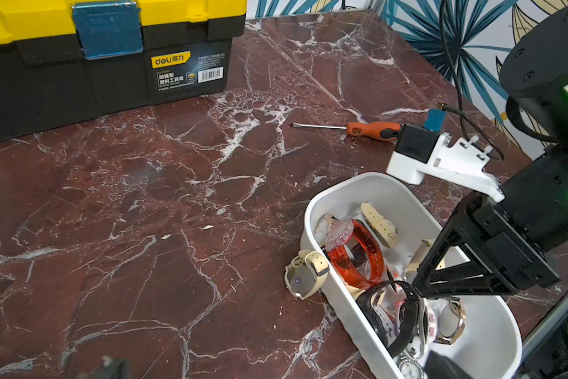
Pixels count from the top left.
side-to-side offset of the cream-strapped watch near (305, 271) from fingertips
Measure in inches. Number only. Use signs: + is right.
1.2

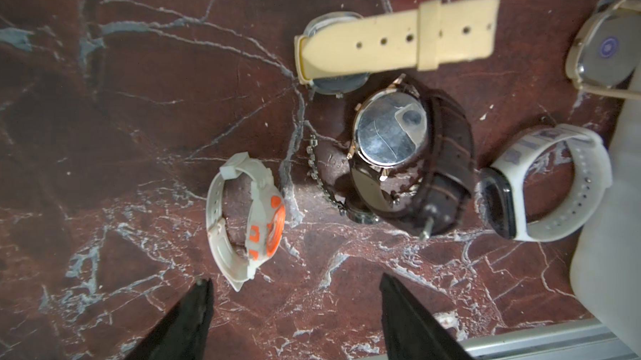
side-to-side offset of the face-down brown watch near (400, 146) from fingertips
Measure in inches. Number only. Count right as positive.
2.2

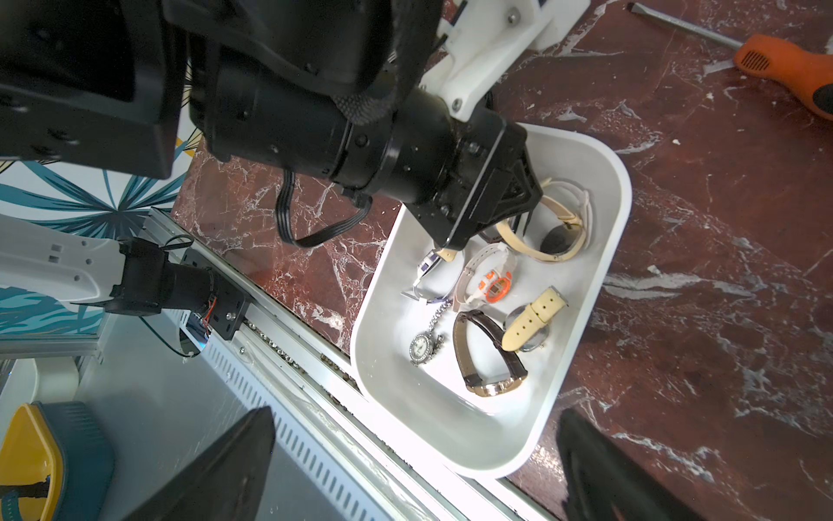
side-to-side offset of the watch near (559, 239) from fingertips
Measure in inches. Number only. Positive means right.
5.0

